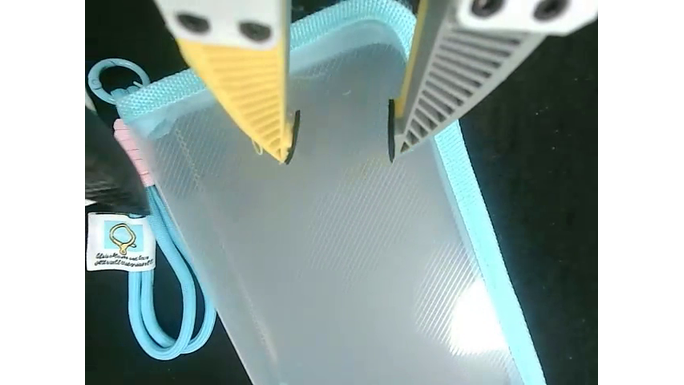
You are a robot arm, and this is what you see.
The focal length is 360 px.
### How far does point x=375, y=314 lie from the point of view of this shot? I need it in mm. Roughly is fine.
176 mm.

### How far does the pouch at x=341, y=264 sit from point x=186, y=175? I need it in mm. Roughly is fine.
82 mm.

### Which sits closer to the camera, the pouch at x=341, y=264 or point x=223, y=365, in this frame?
The pouch at x=341, y=264.

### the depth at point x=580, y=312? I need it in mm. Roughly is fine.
186 mm.

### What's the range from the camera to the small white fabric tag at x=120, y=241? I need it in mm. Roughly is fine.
190 mm.

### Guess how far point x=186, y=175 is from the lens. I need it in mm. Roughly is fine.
168 mm.

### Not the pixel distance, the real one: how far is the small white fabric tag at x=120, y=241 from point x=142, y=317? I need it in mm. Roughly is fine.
44 mm.

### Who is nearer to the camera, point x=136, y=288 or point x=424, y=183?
Point x=424, y=183.

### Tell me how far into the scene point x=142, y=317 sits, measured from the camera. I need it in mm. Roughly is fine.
199 mm.

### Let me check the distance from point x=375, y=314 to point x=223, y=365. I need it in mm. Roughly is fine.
95 mm.

